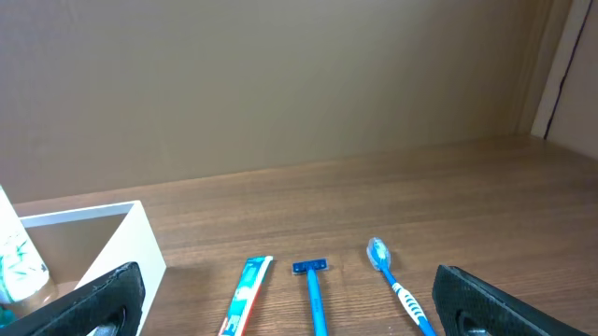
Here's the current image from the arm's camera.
The spot at <239, 230> from the spot at <116, 211>, distance in cm?
It comes to 16.3 cm.
Estimate the distance from the camera to the plain wall @ <279, 84>. (Unit: cm)
55.3 cm or so.
What's the depth of the spot at <239, 230> in this frame in cm?
Close to 44.5 cm.
distance camera the spot at <215, 38>
(Unit: cm)
50.9 cm.
Which sits in front relative to the camera, the spot at <219, 54> or the spot at <259, 237>?
The nearer one is the spot at <259, 237>.
Give the depth of the spot at <274, 197> relative to the camera. (Unit: cm)
The camera is 51.9 cm from the spot at <274, 197>.
how far away is the plain wall @ <279, 84> from the spot at <259, 237>
(Unit: cm)
About 28.2 cm, straight-line.
I need to know which is nearer the camera, the spot at <116, 211> or the spot at <112, 256>.
Should be the spot at <112, 256>.
